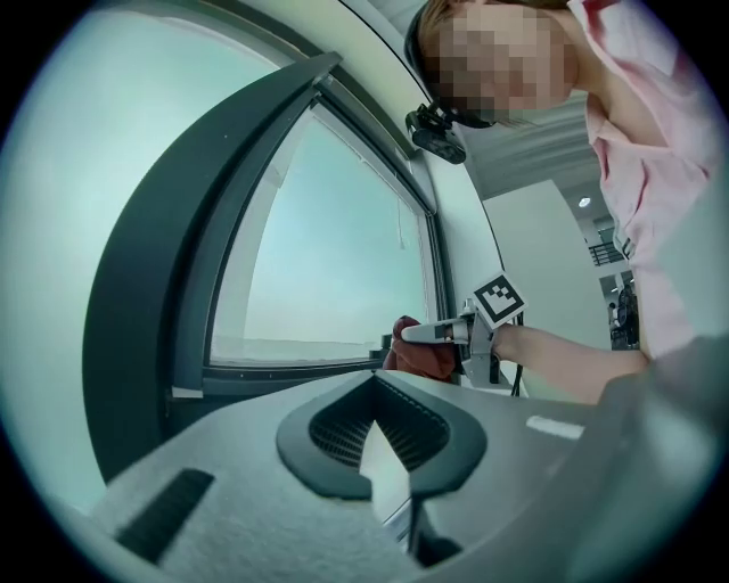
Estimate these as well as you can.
Query: please estimate depth for the spot at (504,214)
Roughly is fine. Write numbers in words.
Result: Seven hundred millimetres
Query: What's the distance from my viewpoint to the spot at (332,434)? Roughly is fine. Write numbers in words.
Result: Sixty-six millimetres
Query: Estimate the camera's range to the spot at (425,369). Roughly is fine. Write numbers in words.
Result: Two hundred thirty-eight millimetres
Query: How far into the scene is the spot at (301,179), counting from the camera? Roughly is fine. Write numbers in words.
Result: Three hundred eighty millimetres
Query: Has the spot at (436,363) got more than 100 millimetres of space between it and the camera?
Result: Yes
Query: Estimate the distance between the camera and the spot at (478,206). Roughly is fine. Write numbers in words.
Result: Seven hundred ninety-two millimetres
Query: Determine the distance from the spot at (301,179) to the spot at (415,368). Roughly is fine. Write numbers in words.
Result: Four hundred ninety millimetres
Query: Between the spot at (332,434) and the spot at (425,369), what's the distance? Roughly is fine. Write numbers in words.
Result: Two hundred eight millimetres
